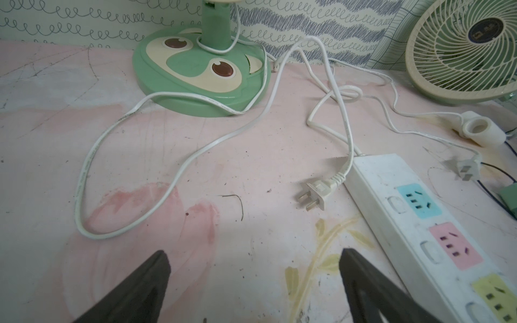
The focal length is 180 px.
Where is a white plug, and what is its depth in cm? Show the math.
Location: (322, 189)
Endpoints: (307, 210), (324, 180)
Apparent size = sqrt((324 - 307)^2 + (210 - 180)^2) = 34 px
True size ≈ 3.7 cm
Depth = focal length * true size / apparent size = 180 * 3.7 / 34 = 19.6 cm
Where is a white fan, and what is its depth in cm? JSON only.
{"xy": [462, 43], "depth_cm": 37.4}
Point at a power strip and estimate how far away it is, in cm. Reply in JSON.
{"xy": [451, 277], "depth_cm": 14.6}
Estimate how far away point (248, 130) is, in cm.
25.5
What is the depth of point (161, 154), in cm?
20.7
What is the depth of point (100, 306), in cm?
6.2
